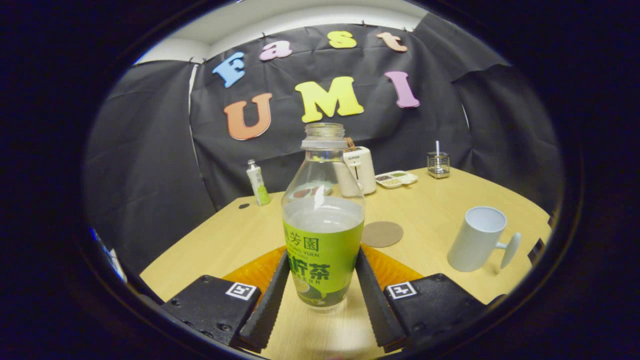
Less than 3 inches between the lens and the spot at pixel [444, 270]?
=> no
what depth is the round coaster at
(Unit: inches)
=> 12.0 inches
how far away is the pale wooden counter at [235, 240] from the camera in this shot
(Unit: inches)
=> 14.4 inches
